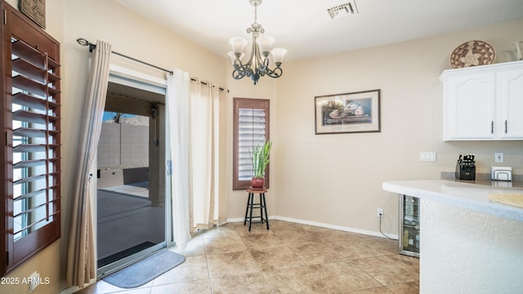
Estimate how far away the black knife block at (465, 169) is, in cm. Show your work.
Edge pixels: (465, 154), (465, 180)
True span ≈ 30.8 cm
Apparent span = 180 - 154 = 26 px
Focal length ≈ 230 px
Distance from the camera = focal length * true span / apparent span = 230 * 30.8 / 26 = 272.5 cm
